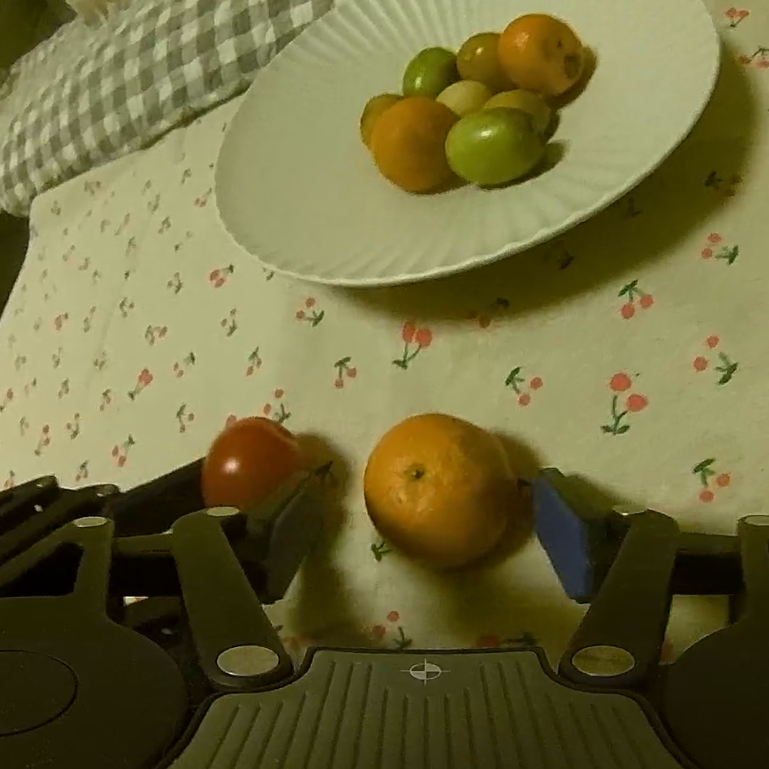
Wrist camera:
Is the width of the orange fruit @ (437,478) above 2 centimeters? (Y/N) Y
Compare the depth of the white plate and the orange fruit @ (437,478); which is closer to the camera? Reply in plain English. Between the orange fruit @ (437,478) and the white plate, the nearer to the camera turns out to be the orange fruit.
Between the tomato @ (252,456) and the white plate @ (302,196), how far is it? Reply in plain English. The white plate @ (302,196) and the tomato @ (252,456) are 11.2 centimeters apart.
